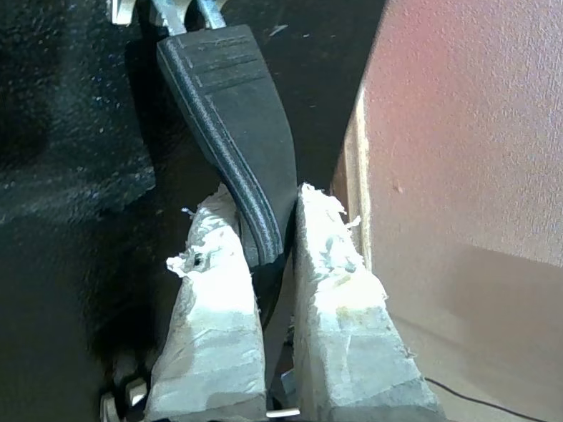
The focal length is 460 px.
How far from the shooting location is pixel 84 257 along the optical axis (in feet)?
0.36

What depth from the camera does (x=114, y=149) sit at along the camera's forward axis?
10.3cm

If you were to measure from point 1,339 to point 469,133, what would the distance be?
33.7 cm

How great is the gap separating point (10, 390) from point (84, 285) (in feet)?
0.11

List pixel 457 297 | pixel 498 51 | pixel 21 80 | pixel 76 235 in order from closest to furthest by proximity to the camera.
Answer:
pixel 21 80 → pixel 76 235 → pixel 498 51 → pixel 457 297

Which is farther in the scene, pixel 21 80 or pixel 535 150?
pixel 535 150

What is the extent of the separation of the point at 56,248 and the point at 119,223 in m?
0.02

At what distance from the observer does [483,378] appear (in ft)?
1.51

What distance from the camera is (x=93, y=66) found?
0.09 meters

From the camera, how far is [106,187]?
106 mm

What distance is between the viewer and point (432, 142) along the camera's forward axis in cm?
38.6

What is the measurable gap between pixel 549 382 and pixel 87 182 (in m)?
0.42

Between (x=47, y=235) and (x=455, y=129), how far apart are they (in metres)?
0.33

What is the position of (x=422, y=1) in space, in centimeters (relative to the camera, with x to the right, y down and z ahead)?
(9.7, -14.7, 34.0)

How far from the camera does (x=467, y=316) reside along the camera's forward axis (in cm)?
44.1

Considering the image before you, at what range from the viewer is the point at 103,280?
0.387 feet

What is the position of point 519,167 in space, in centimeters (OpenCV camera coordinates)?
(16.2, -3.0, 33.7)

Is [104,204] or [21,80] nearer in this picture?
[21,80]

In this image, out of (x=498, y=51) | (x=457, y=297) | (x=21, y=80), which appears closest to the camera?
(x=21, y=80)

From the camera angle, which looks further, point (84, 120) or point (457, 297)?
point (457, 297)

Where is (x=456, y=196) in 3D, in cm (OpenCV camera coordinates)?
(14.0, -1.2, 39.2)

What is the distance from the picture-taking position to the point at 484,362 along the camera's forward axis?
0.45 m

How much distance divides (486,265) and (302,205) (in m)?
0.34
